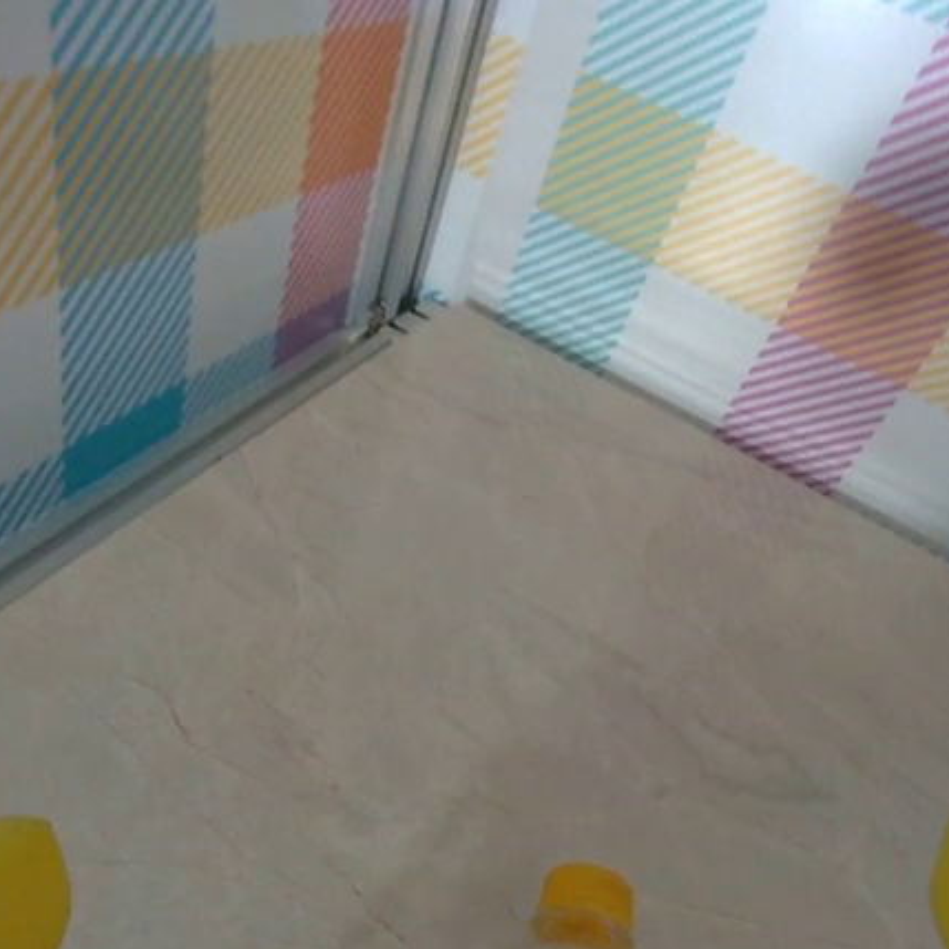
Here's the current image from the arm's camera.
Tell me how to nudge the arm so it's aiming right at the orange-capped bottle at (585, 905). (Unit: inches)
Right: 1.1 in, down: 5.7 in.

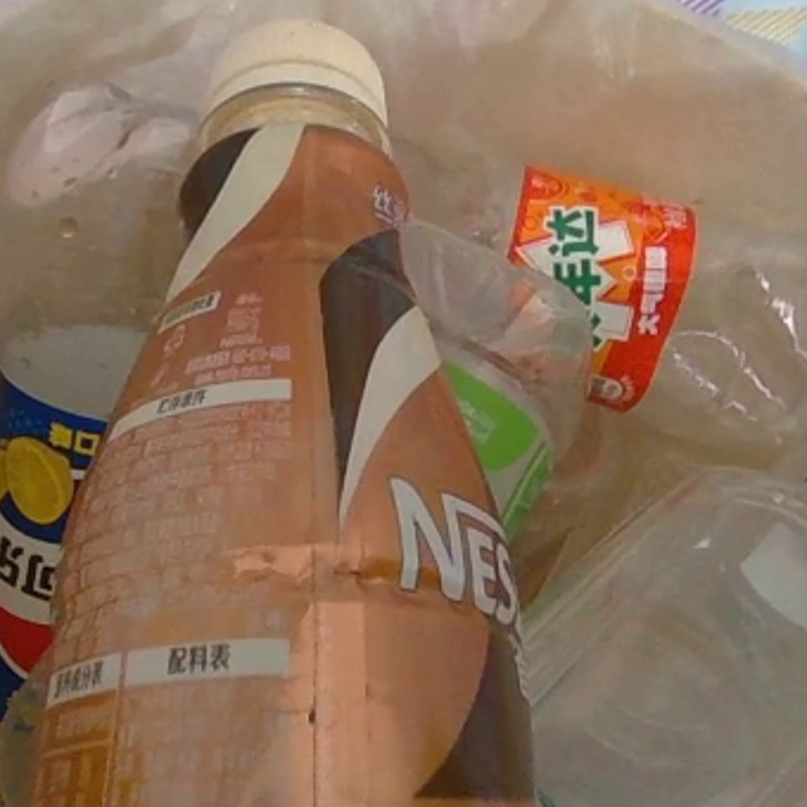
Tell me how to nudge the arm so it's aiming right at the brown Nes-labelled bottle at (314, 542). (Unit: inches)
Left: 0.2 in, up: 0.5 in.

